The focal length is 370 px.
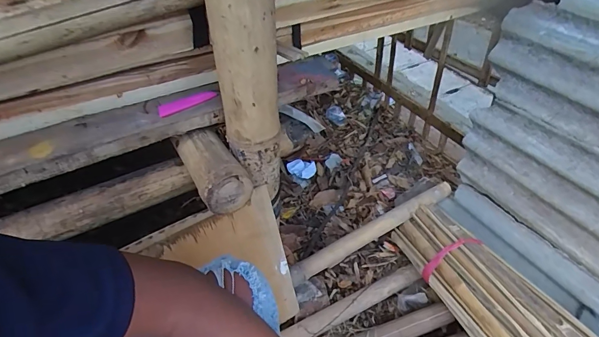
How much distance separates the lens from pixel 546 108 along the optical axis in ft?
2.639

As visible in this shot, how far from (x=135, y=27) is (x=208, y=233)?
13.19 inches

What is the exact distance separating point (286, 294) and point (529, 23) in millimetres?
793

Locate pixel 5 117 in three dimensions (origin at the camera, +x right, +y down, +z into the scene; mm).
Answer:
(-434, -75, 546)

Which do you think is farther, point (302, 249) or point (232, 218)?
point (302, 249)

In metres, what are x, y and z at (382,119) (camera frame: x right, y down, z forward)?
(0.341, -0.204, 1.513)

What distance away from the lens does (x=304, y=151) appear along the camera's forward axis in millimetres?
1373

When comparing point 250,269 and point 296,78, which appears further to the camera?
point 296,78

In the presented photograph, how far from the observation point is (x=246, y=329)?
33.2 cm

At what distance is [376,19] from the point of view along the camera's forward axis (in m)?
0.811

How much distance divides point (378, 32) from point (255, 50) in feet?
1.542

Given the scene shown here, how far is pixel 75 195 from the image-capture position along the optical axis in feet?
1.937

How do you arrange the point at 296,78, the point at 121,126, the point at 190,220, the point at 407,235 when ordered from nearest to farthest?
the point at 121,126, the point at 190,220, the point at 296,78, the point at 407,235

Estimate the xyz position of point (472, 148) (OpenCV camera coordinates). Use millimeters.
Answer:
(461, -52, 973)

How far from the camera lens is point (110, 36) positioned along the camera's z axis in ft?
1.618

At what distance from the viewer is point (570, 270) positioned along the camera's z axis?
2.659 feet

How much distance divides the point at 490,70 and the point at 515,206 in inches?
17.22

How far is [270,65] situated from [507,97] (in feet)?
2.132

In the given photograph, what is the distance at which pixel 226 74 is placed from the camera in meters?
0.487

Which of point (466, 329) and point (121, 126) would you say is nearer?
point (121, 126)

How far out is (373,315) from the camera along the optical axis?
92.5 centimetres

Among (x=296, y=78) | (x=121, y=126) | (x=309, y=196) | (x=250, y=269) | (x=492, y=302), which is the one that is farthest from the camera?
(x=309, y=196)

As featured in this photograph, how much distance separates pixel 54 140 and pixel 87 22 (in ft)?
0.623
